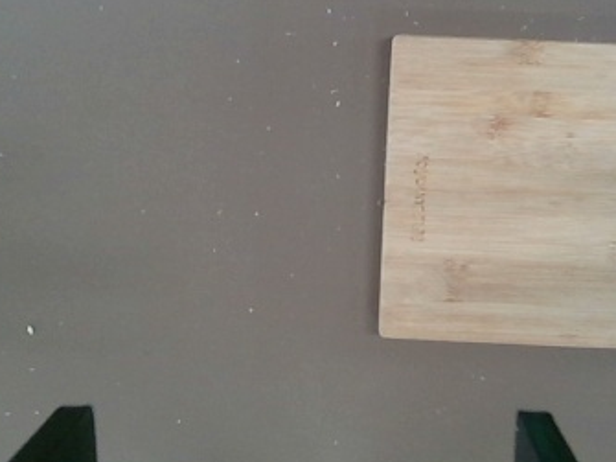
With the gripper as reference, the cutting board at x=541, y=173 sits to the right.
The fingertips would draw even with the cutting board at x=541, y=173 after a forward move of 37 cm.
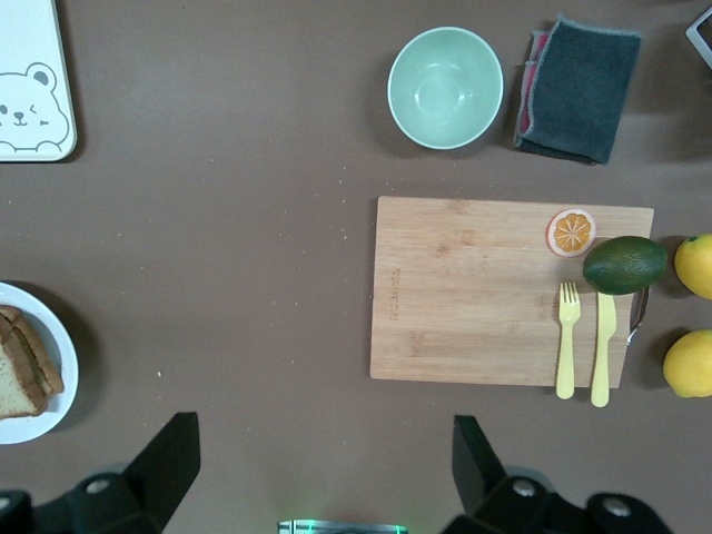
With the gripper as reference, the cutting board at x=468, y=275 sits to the right.
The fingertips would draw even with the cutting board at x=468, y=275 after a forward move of 37 cm.
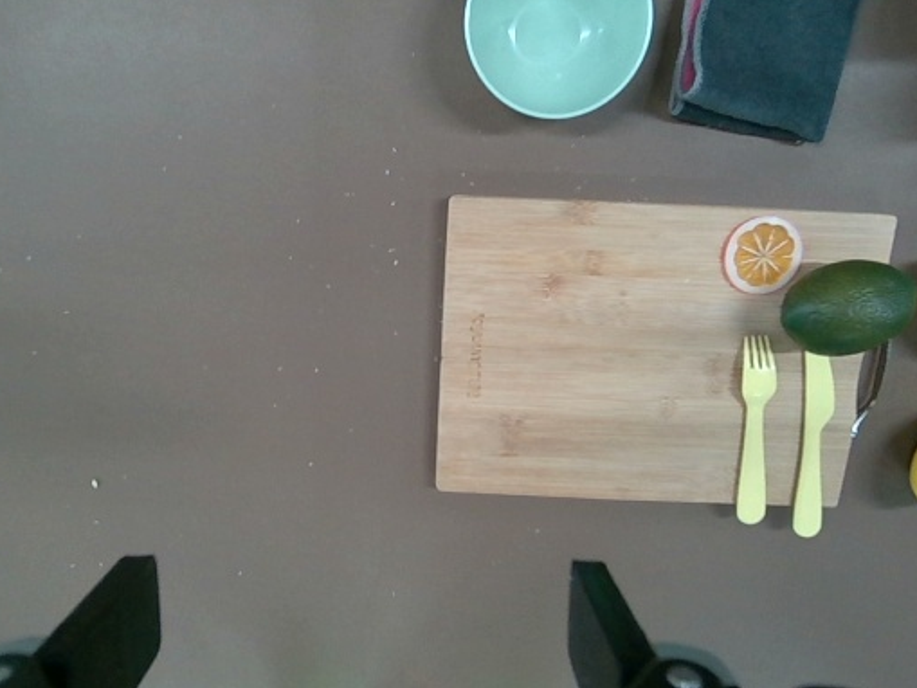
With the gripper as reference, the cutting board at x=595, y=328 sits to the right.
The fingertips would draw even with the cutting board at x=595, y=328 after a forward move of 37 cm.
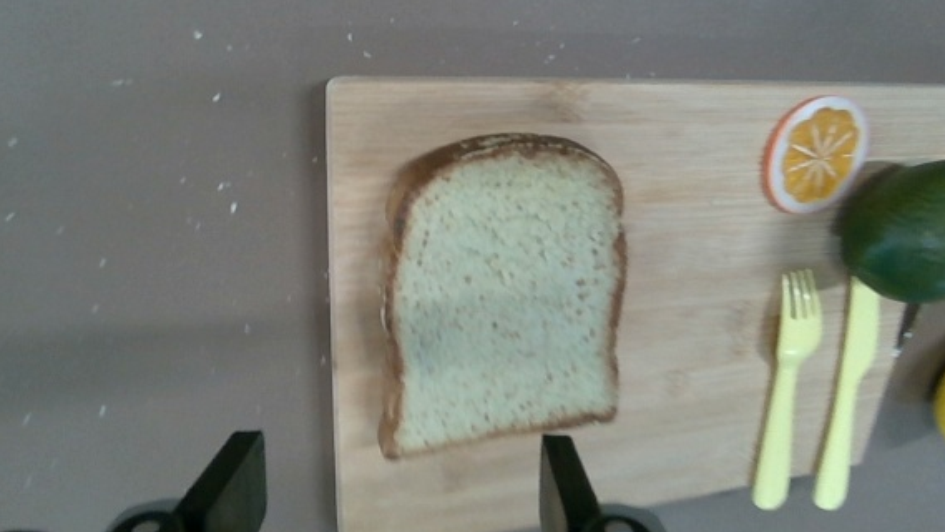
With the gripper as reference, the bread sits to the right.
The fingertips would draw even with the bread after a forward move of 11 cm.
